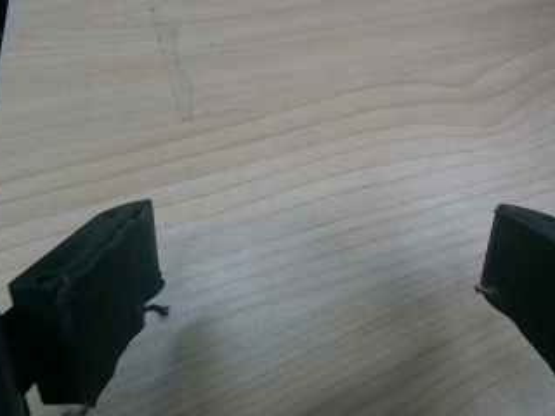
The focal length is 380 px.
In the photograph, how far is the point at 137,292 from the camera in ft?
0.279

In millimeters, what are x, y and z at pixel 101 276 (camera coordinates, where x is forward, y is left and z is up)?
(71, 33, -13)

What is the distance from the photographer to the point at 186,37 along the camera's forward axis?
0.194m

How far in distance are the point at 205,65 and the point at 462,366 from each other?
0.161 m

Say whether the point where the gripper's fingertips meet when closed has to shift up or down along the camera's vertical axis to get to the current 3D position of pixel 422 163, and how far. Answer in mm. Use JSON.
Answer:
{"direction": "up", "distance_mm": 24}

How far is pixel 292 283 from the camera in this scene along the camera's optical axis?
11.6 cm

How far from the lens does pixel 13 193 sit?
141 millimetres

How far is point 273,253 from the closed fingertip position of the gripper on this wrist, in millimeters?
18

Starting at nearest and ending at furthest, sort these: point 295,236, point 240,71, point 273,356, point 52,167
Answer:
point 273,356 → point 295,236 → point 52,167 → point 240,71

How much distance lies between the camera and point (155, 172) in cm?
14.4

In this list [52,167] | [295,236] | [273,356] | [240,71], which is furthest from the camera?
[240,71]

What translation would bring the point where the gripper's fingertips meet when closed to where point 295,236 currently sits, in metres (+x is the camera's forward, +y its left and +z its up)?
(0.012, 0.006, -0.002)

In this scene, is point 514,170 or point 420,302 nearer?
point 420,302

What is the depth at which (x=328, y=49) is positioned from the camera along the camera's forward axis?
0.183m

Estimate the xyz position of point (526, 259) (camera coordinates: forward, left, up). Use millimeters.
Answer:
(79, -53, -11)

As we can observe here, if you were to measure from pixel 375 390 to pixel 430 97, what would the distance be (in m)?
0.122

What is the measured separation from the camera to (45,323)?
0.203ft

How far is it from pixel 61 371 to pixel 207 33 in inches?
6.93

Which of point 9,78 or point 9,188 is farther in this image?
point 9,78

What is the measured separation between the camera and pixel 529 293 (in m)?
0.079

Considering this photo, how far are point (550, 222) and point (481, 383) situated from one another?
0.155 feet

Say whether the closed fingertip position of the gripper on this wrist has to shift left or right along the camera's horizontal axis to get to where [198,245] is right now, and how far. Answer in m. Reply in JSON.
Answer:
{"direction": "left", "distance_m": 0.038}

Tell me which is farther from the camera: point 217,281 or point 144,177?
point 144,177

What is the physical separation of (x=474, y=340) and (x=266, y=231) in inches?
2.75

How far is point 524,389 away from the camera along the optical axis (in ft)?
0.315

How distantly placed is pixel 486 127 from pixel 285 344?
0.386 feet

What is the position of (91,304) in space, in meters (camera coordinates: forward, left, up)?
(0.068, 0.033, -0.017)
